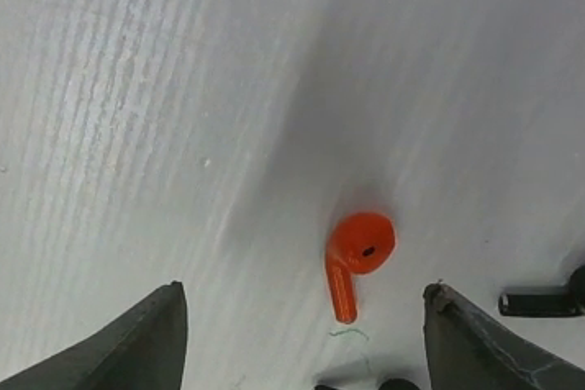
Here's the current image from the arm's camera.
* **the red earbud left-right relation to gripper:** right
